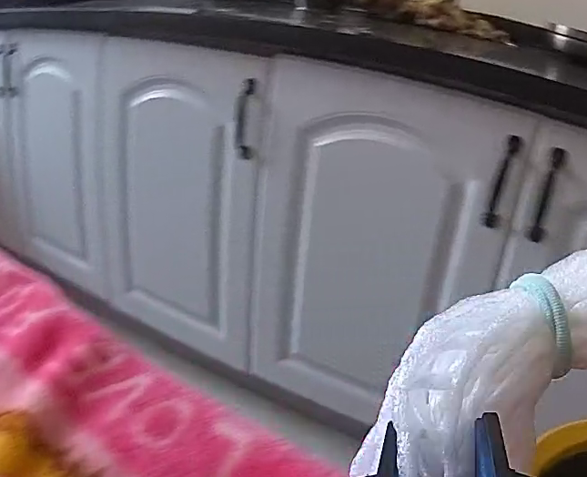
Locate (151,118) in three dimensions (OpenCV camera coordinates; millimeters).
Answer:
(-262, -215, 977)

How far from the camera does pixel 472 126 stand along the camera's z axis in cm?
67.7

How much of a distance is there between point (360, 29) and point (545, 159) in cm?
32.5

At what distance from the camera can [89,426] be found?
322 mm

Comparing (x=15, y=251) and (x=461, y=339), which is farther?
(x=15, y=251)

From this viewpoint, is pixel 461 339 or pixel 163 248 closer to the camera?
pixel 461 339

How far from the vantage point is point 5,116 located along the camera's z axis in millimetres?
1262

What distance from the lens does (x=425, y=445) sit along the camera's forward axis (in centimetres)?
10.8

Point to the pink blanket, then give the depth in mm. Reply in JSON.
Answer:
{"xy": [89, 385], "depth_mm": 352}

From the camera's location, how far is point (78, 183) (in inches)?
45.87

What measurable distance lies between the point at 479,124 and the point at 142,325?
86.8cm

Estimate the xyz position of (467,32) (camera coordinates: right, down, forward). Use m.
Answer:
(0.320, -0.415, 1.018)

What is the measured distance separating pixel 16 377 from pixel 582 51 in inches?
39.95

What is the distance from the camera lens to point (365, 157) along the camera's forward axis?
2.548 ft

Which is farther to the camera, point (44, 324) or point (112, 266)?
point (112, 266)

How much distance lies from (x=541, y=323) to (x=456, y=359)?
0.022m

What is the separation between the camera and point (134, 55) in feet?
3.132

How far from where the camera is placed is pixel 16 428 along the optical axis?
11.91 inches
